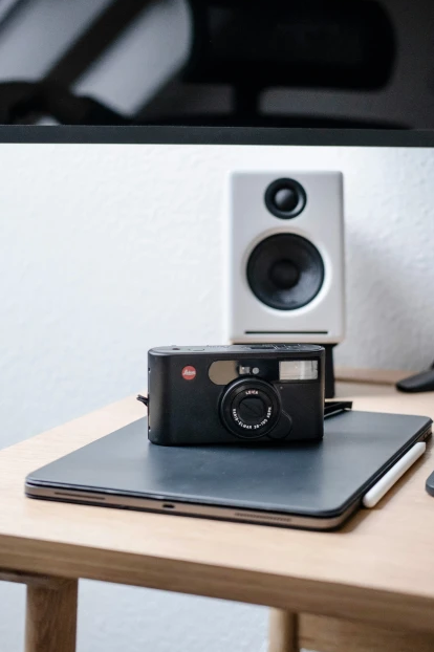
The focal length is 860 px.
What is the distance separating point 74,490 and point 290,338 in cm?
46

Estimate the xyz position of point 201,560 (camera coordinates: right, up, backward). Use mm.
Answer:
(-8, -117, -436)

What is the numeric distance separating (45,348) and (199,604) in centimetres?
46

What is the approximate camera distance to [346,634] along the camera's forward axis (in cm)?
98

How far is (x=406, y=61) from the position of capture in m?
0.80

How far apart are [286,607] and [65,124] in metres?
0.54

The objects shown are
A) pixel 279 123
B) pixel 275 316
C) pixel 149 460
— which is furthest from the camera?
pixel 275 316

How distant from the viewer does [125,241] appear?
1.30m

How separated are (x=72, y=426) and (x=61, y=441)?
6 centimetres

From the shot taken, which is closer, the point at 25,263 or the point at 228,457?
the point at 228,457

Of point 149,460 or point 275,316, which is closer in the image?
point 149,460

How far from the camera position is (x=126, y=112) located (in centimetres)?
81

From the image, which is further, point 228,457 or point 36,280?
point 36,280

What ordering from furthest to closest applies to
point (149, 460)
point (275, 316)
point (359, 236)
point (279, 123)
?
point (359, 236), point (275, 316), point (279, 123), point (149, 460)

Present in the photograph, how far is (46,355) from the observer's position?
136 cm

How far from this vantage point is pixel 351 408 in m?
0.82

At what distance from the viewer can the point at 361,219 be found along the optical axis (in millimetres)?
1196

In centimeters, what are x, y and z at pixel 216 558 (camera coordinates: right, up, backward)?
(0, -12, -44)

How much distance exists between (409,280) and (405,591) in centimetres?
82

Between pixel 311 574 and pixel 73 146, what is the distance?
1.00 metres

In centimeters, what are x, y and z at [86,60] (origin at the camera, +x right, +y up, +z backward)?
(-13, 25, -82)

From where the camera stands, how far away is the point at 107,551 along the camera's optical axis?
45cm

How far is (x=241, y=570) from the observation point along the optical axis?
426mm
